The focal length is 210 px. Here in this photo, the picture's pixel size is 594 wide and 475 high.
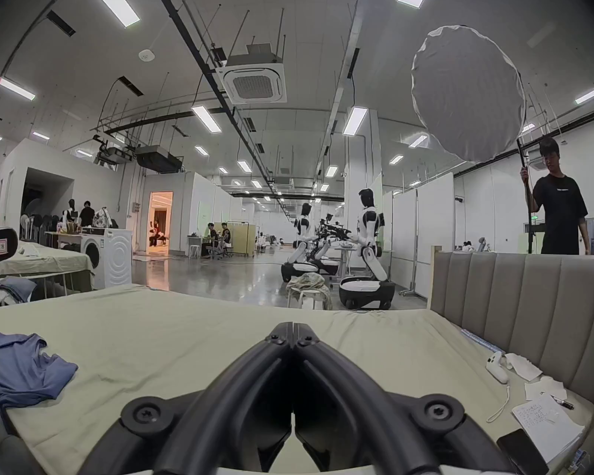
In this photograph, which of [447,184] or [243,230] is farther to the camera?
[243,230]

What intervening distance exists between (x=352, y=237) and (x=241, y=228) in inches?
234.62

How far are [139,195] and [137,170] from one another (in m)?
1.009

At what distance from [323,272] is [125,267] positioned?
4.214 m

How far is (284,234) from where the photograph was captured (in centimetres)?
841.0

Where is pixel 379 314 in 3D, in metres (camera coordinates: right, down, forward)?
(0.443, 0.411, 1.041)

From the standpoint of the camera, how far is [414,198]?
10.720 feet

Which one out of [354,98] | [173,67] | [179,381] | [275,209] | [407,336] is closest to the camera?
[179,381]

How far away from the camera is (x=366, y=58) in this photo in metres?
3.724

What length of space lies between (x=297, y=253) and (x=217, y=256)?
4.261 m

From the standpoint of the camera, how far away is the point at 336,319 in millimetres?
973

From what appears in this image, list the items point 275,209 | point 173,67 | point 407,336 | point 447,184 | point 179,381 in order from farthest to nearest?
point 275,209 > point 173,67 > point 447,184 > point 407,336 > point 179,381

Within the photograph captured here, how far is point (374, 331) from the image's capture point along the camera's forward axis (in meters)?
0.809

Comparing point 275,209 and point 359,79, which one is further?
point 275,209

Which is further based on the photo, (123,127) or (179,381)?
(123,127)

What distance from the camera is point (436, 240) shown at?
259.3 centimetres

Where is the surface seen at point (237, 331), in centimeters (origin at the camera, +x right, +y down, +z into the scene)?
(-22.9, 36.7, 75.2)

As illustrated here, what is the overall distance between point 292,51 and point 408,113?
426.4 cm

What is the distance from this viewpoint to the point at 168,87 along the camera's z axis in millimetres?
4497

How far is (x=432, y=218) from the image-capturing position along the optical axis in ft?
8.926

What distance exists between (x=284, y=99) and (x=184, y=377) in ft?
13.156

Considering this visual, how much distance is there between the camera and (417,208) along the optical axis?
3163 mm

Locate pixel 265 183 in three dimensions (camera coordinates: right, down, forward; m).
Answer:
(-1.307, -2.284, 8.713)
